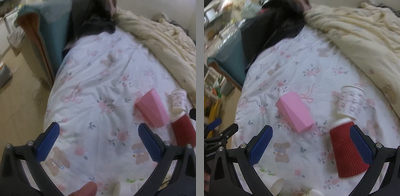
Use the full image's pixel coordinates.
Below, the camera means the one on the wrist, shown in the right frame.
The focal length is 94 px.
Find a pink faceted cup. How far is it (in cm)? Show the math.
Pixel: (295, 111)
Edge pixels: (283, 95), (307, 130)
Span in the image = sqrt((307 - 283)^2 + (130 - 95)^2) = 42 px
Physical span ≈ 10.3 cm
Depth = focal length * physical span / span in the image = 94 * 10.3 / 42 = 23.1 cm
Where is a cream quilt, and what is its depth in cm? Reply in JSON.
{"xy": [383, 47], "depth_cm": 21.1}
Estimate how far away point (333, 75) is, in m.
0.295
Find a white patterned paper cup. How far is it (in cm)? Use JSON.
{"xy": [352, 101], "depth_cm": 20.0}
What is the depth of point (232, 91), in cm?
105.8
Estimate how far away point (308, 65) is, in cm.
31.9
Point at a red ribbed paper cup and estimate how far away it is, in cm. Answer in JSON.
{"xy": [346, 148], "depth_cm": 15.5}
